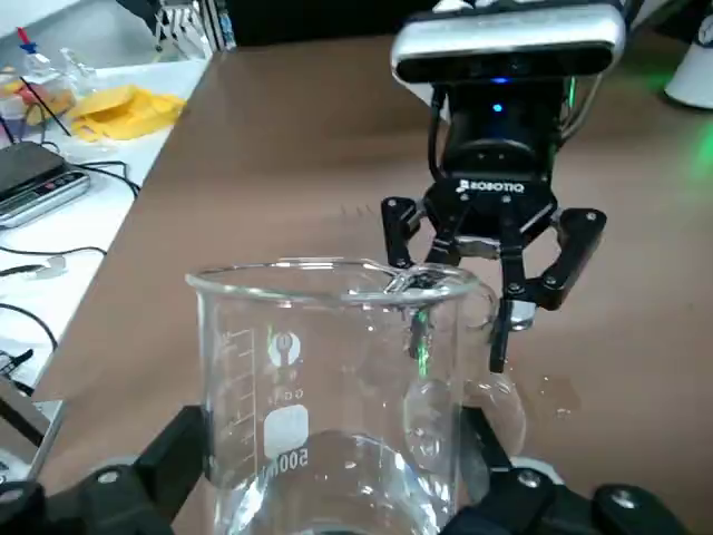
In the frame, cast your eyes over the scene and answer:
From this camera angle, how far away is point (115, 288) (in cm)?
50.2

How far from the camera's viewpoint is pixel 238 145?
76.5 cm

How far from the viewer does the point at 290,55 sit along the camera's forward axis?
3.833 ft

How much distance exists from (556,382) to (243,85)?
0.94 meters

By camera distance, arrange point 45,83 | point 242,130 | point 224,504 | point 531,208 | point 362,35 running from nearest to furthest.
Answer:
point 224,504, point 531,208, point 242,130, point 45,83, point 362,35

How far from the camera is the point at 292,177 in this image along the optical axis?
2.192 ft

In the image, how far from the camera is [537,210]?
24.7cm

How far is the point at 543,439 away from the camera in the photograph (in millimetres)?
338

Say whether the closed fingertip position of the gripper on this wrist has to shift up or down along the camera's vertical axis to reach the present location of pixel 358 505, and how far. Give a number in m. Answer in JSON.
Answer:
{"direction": "down", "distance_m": 0.027}

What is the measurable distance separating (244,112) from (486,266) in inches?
24.91

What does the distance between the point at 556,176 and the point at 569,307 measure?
26.4 cm

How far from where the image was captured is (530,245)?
512 millimetres

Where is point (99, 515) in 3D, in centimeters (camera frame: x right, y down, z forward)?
(-4.9, 4.6, 8.1)

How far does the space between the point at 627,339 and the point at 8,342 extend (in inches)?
24.52

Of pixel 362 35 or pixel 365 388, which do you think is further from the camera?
pixel 362 35

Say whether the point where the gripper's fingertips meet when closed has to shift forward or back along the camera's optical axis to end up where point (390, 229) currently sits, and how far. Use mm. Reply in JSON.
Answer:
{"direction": "forward", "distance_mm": 108}

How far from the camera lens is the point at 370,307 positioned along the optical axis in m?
0.13

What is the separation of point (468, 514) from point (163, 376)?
0.39 metres

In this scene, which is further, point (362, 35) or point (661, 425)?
point (362, 35)

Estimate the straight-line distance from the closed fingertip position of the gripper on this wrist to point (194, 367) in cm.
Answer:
29.8

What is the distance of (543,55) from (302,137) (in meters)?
0.60

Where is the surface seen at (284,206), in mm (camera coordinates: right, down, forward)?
(-104, -94, 608)

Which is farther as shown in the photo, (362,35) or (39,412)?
(362,35)

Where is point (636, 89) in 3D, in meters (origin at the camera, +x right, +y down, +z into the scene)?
(0.546, -0.360, 0.839)

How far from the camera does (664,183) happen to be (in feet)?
1.95

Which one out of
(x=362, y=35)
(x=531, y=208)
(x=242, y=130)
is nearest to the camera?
(x=531, y=208)

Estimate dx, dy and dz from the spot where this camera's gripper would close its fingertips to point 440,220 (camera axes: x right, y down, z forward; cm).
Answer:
(5.8, -8.3, 10.7)
